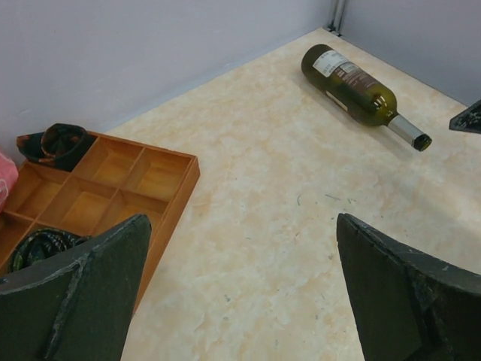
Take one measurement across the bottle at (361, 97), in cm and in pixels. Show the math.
Actual size ≈ 29.1 cm
Opposite edges: (304, 56), (428, 145)
Apparent size = √((428 − 304)² + (145 − 56)²) = 153 px
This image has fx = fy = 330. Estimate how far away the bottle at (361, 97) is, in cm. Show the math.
Distance = focal length × actual size / apparent size = 330 × 29.1 / 153 = 62.8 cm
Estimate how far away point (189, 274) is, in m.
0.45
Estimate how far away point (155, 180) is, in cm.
53.3
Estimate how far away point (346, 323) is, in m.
0.41
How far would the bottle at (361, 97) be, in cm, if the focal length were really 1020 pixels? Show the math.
Distance = focal length × actual size / apparent size = 1020 × 29.1 / 153 = 194.0 cm
